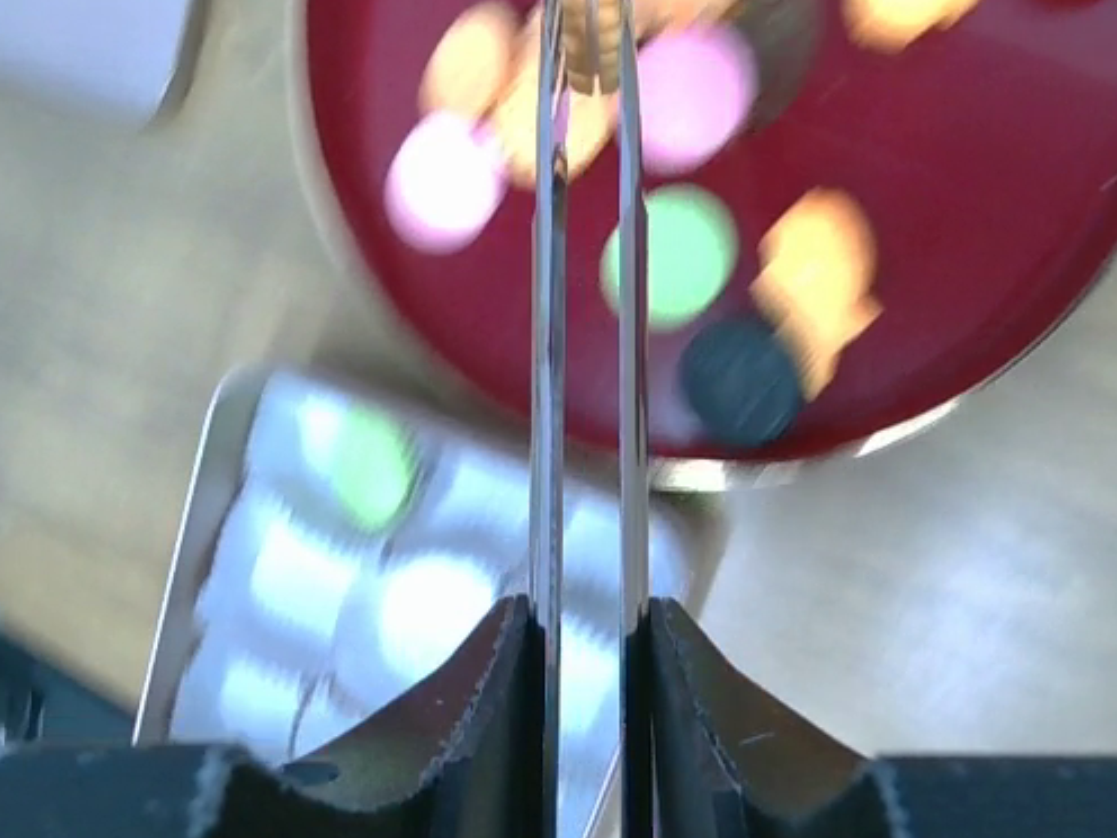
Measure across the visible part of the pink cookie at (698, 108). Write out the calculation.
Physical size ≈ 4.5 cm
Edges: (694, 27), (702, 164)
Size in pixels = √((702 − 694)² + (164 − 27)²) = 137 px
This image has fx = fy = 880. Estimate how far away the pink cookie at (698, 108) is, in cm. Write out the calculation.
Depth = focal length × physical size / size in pixels = 880 × 4.5 / 137 = 28.9 cm
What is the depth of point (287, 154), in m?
0.35
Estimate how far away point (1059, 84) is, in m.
0.28
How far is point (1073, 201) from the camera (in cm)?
28.4
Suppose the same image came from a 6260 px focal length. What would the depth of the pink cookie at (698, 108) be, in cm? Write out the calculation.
Depth = focal length × physical size / size in pixels = 6260 × 4.5 / 137 = 205.6 cm
